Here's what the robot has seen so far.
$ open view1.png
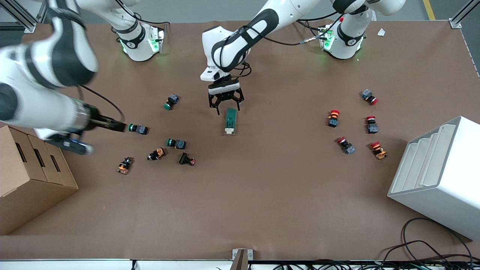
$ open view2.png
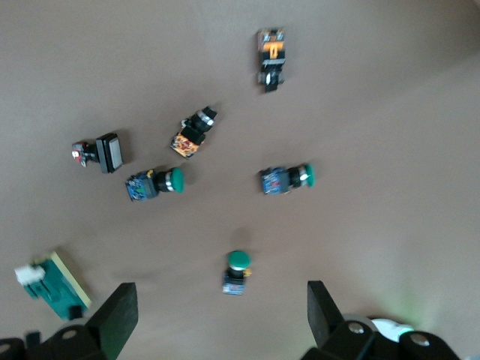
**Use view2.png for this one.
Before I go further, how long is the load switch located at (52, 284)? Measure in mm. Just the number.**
123

